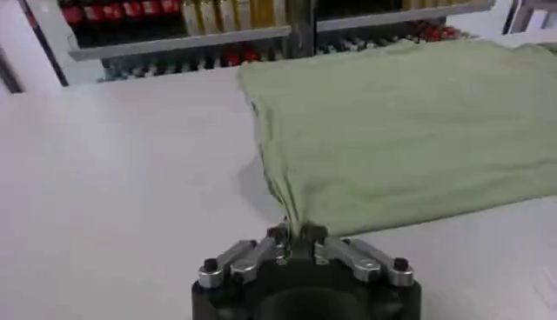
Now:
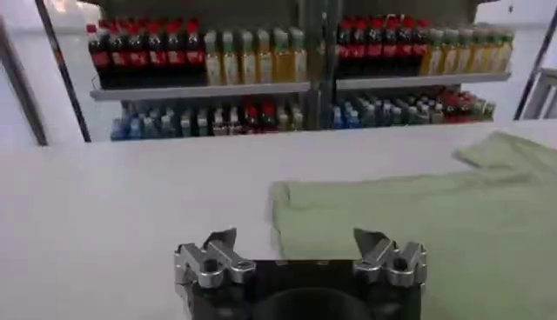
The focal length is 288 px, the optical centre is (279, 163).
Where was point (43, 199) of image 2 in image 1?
[39, 131]
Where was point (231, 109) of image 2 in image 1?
[214, 61]
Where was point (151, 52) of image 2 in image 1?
[125, 4]
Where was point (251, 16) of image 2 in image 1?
out of view
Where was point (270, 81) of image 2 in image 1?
[250, 27]
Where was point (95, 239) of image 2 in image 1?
[91, 154]
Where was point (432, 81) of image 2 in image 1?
[415, 15]
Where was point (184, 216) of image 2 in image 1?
[169, 132]
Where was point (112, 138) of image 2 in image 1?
hidden
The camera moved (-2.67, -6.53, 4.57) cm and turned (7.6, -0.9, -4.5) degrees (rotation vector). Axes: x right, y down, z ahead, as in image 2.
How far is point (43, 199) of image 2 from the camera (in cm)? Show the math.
Same point in image 1: (39, 131)
Lens distortion: small
Without the rotation = (39, 131) rotated by (-7.6, 0.9, 4.5) degrees = (51, 151)
Disparity in y = 151 - 199 = -48 px
Pixels from centre = 151 - 163 = -12 px
Depth = (focal length × move down - pixels from centre × move ahead) / disparity = (288 × (-6.53) - (-12) × 4.57) / (-48) = (-1880.64 - (-54.84)) / (-48) = -1825.8 / (-48) = 38.0 cm
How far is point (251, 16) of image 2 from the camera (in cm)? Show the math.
Same point in image 1: out of view, so can't triangulate
Depth by eye ≈ 135.0 cm
